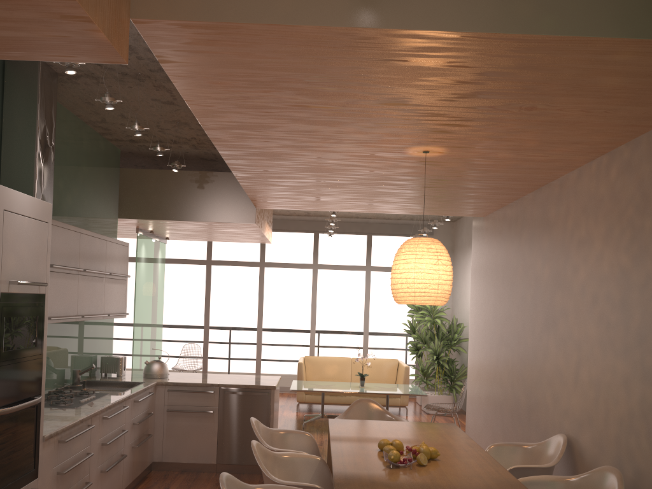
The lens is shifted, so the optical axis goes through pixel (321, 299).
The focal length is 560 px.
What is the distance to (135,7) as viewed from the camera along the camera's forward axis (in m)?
2.12

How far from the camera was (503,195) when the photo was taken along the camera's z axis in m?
5.15

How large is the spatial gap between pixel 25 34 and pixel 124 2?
373 millimetres

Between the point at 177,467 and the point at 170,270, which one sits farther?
the point at 170,270

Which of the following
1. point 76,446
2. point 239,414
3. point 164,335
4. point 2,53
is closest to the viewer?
point 2,53

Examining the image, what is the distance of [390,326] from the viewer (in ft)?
35.4

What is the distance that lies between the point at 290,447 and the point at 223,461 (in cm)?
143

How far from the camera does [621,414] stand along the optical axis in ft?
11.0

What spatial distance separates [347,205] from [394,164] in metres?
1.85

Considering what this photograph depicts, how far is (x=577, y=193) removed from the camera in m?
4.06

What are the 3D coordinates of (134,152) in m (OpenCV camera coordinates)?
(-2.16, -1.69, 6.46)

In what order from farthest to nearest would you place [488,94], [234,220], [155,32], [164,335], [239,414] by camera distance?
[164,335], [234,220], [239,414], [488,94], [155,32]

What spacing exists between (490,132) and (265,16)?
1.70 metres

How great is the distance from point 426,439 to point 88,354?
3.56 metres

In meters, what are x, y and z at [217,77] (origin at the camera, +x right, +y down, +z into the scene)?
(-0.49, -1.04, 2.65)

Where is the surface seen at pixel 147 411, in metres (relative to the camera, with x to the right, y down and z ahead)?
(-1.67, 1.07, 5.39)

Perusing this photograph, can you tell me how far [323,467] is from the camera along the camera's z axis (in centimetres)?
382

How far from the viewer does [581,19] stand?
212cm

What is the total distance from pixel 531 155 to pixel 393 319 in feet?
23.5

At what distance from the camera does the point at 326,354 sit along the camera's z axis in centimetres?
1078

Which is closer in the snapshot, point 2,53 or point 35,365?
point 2,53

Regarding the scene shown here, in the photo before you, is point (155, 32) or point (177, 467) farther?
point (177, 467)

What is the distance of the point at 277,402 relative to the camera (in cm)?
621
